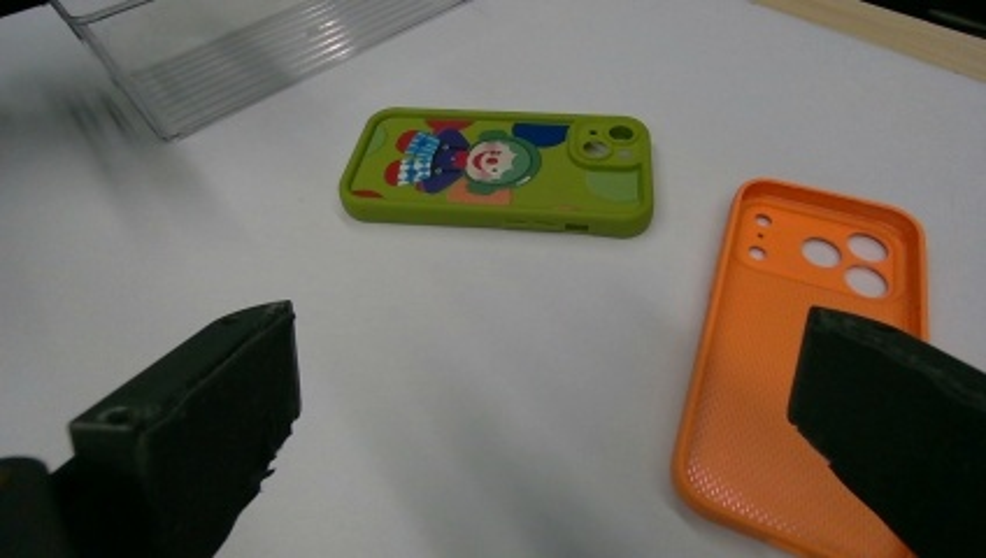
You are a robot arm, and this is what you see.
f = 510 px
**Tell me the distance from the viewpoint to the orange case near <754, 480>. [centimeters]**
16.7 cm

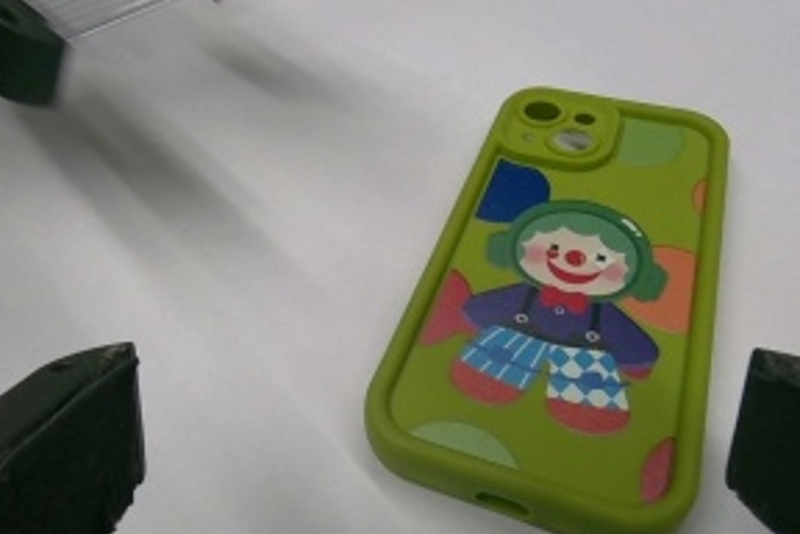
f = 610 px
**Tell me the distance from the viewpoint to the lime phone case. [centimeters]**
14.3 cm

